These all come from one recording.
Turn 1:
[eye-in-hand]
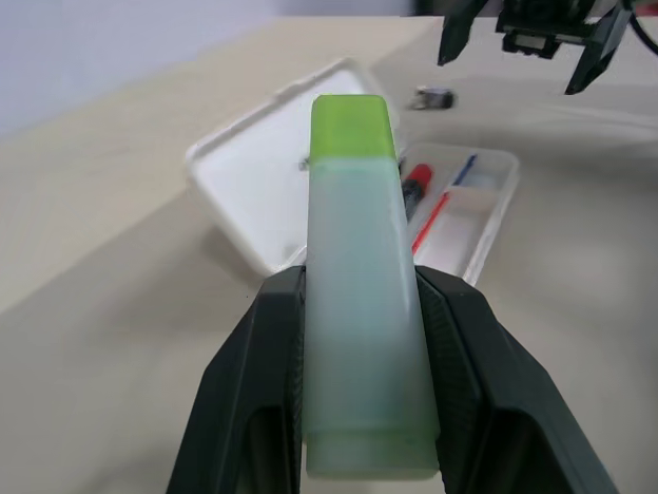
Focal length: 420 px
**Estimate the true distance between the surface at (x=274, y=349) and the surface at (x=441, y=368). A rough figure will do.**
1 inch.

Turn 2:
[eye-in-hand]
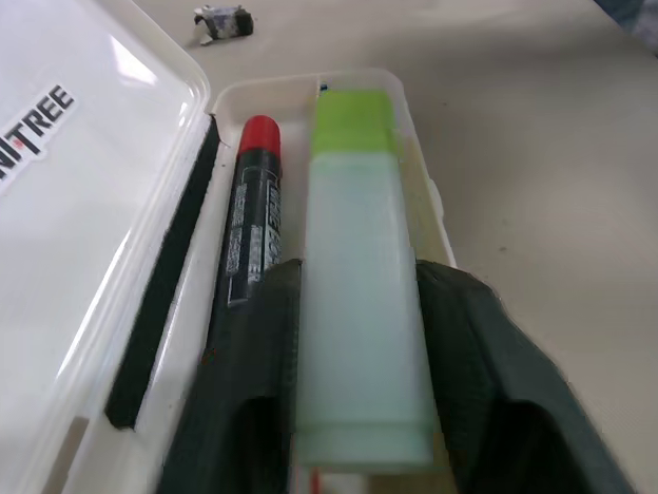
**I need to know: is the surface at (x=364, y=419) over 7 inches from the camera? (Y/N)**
N.

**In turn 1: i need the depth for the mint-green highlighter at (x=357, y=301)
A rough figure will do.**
3 inches.

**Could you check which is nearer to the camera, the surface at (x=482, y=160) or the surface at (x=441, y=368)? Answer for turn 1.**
The surface at (x=441, y=368).

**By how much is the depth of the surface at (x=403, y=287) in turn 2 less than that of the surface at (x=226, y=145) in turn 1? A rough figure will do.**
6 inches.

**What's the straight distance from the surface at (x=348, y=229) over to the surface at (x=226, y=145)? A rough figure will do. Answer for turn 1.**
6 inches.

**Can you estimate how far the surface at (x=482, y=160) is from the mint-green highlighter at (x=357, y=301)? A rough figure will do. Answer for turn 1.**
11 inches.

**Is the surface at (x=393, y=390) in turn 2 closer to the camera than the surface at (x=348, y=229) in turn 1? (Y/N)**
Y.

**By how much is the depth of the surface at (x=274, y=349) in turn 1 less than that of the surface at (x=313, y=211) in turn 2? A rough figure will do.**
2 inches.

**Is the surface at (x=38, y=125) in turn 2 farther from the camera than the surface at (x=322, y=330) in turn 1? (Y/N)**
Y.

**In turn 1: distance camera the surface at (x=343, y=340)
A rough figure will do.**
3 inches.

